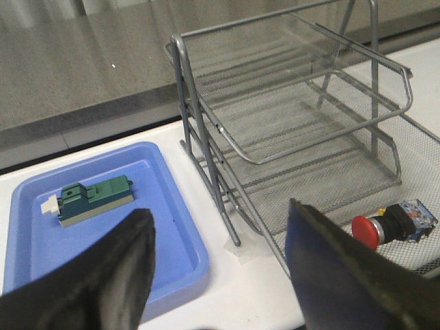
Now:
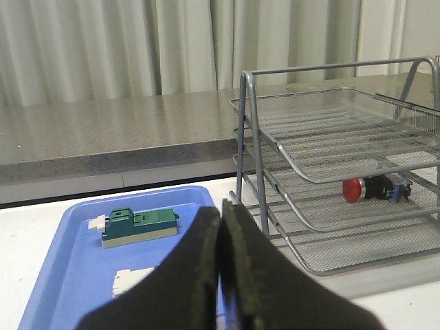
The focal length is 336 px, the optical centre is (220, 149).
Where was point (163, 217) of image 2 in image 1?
[116, 187]
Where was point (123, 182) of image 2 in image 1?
[66, 143]
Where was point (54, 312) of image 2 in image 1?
hidden
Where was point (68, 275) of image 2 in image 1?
[34, 262]
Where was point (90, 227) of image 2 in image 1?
[43, 211]
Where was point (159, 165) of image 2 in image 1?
[101, 121]
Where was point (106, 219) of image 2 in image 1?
[58, 199]
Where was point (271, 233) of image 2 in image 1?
[223, 188]
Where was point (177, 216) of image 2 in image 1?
[131, 183]
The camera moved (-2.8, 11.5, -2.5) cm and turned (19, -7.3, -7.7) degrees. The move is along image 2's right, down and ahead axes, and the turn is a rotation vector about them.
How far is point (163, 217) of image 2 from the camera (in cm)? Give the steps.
Match in image 1: (116, 187)
Lens distortion: small
With the camera's turn undone = (116, 187) rotated by (-19, 7.3, 7.7) degrees = (142, 292)
Parallax in y = 292 - 217 = 75 px
Pixels from centre = 292 - 149 = 143 px
Depth = (focal length * move down - pixels from centre * move ahead) / parallax = (336 * 11.5 - 143 * (-2.5)) / 75 = (3864 - (-357.5)) / 75 = 4221.5 / 75 = 56.3 cm
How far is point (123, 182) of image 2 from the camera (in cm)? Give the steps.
Match in image 1: (66, 143)
Lens distortion: small
With the camera's turn undone = (66, 143) rotated by (-19, 7.3, 7.7) degrees = (105, 237)
Parallax in y = 237 - 182 = 55 px
Pixels from centre = 237 - 149 = 88 px
Depth = (focal length * move down - pixels from centre * move ahead) / parallax = (336 * 11.5 - 88 * (-2.5)) / 55 = (3864 - (-220)) / 55 = 4084 / 55 = 74.3 cm
